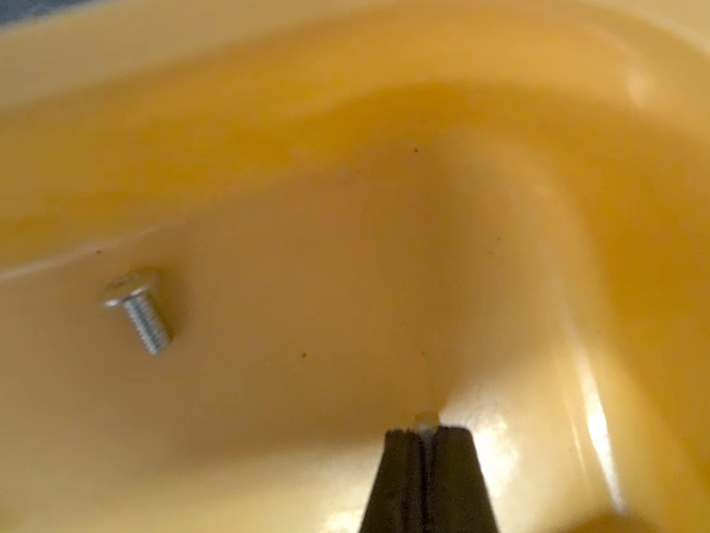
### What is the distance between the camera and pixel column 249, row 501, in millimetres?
118 millimetres

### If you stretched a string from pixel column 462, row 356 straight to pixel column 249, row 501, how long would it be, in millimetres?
57 millimetres

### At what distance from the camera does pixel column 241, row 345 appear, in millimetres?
110 millimetres

